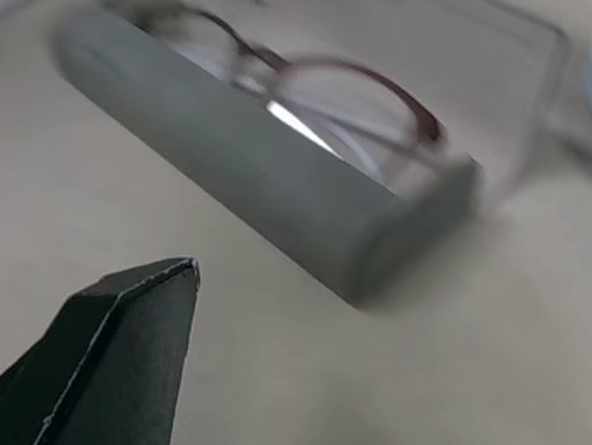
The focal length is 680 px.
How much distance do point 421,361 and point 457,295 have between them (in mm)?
26

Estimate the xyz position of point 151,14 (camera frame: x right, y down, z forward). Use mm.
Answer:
(-59, -86, 279)

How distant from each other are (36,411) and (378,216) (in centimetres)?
11.2

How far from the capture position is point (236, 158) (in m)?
0.19

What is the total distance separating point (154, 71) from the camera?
21.1cm

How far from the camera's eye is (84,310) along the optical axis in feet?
0.25

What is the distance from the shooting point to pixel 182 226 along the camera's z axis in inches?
7.82

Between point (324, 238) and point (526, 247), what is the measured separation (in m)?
0.07

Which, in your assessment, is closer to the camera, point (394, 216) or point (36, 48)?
point (394, 216)

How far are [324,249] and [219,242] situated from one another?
0.04 meters

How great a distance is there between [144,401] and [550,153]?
0.19 metres

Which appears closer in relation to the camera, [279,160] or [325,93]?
[279,160]

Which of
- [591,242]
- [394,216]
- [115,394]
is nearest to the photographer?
[115,394]

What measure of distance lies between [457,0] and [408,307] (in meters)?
0.10

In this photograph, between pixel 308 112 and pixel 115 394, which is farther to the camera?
pixel 308 112

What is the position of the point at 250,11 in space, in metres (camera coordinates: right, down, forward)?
(-0.019, -0.090, 0.288)

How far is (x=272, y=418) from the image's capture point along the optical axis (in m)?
0.15

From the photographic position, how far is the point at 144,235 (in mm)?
195

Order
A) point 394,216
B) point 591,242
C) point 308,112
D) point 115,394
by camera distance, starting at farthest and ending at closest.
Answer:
point 308,112 > point 591,242 > point 394,216 > point 115,394

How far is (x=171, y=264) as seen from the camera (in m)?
0.10

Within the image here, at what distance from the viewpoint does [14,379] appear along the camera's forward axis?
0.07 m

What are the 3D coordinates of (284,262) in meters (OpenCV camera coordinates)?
(-0.003, 0.011, 0.191)

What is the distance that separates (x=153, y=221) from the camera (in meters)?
0.20
